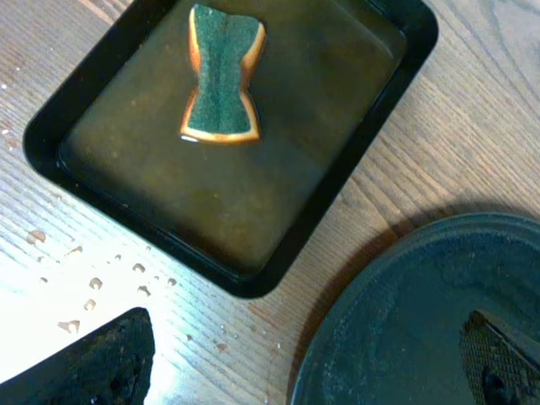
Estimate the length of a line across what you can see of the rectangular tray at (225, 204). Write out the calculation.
True size ~ 19.1 cm
Opposite edges: (123, 15), (354, 166)
Size in pixels = sqrt((354 - 123)**2 + (166 - 15)**2) = 276 px
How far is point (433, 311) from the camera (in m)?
0.343
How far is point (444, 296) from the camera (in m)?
0.346
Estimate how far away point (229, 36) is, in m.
0.271
